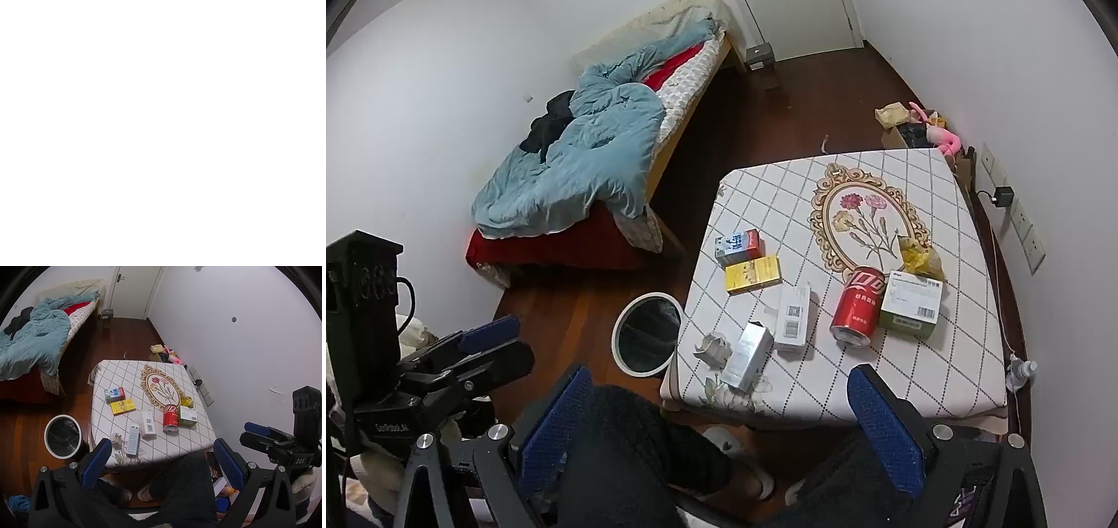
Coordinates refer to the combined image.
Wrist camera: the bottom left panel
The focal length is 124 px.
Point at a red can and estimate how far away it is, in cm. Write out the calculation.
Pixel: (170, 418)
Opposite edges: (170, 404), (170, 431)
Size in the image = 431 - 404 = 27 px
Physical size ≈ 11.6 cm
Distance = focal length * physical size / size in the image = 124 * 11.6 / 27 = 53.3 cm
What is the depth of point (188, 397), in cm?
58.6
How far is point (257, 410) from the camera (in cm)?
62.4
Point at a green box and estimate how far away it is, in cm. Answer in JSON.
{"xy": [187, 416], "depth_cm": 52.8}
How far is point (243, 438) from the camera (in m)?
0.124
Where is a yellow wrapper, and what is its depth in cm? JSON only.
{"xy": [186, 400], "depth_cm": 57.9}
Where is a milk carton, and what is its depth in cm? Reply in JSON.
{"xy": [115, 394], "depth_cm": 50.7}
